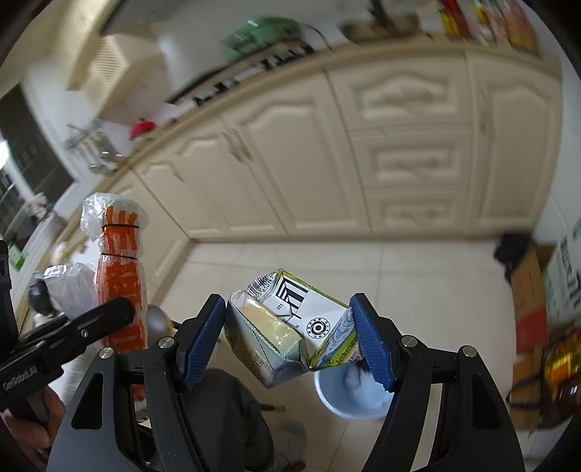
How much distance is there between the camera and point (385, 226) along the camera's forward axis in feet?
2.80

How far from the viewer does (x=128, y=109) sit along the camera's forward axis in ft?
4.39

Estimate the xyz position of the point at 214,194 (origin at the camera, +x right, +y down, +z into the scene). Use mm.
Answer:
(-347, -212, 1042)

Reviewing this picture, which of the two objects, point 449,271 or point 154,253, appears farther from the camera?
point 154,253

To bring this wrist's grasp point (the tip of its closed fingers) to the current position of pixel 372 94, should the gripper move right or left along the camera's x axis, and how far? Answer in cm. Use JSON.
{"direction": "right", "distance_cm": 23.4}

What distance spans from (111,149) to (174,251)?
1.05 metres

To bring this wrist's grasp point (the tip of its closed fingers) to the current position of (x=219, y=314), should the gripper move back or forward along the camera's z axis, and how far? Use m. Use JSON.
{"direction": "back", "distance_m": 0.025}

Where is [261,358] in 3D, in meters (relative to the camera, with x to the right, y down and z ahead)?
(-0.011, 0.057, 0.095)

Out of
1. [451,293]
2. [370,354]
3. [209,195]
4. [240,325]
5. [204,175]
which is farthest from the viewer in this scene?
[209,195]

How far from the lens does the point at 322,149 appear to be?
68.1 cm

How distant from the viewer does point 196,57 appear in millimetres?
946

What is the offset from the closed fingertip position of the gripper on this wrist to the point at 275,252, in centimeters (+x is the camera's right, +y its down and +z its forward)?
(-5.4, 3.7, 104.2)

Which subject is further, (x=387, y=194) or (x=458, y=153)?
(x=387, y=194)

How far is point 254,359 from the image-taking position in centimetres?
9.8

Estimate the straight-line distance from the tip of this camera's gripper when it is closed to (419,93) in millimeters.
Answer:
623

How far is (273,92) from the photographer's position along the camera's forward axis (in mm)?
565

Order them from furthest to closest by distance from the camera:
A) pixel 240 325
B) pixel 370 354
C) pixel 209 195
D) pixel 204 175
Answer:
pixel 209 195 → pixel 204 175 → pixel 240 325 → pixel 370 354

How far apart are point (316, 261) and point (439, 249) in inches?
22.30

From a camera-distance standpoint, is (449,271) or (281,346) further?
(449,271)

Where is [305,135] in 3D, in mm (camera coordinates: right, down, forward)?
(64, -326, 663)

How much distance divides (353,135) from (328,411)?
0.89 m

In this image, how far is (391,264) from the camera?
0.85m

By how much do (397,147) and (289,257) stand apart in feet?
2.36

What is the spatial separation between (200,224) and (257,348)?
4.334 ft

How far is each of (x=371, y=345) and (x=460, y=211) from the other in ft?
2.79

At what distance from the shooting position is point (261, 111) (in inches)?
24.88

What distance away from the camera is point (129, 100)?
4.141ft
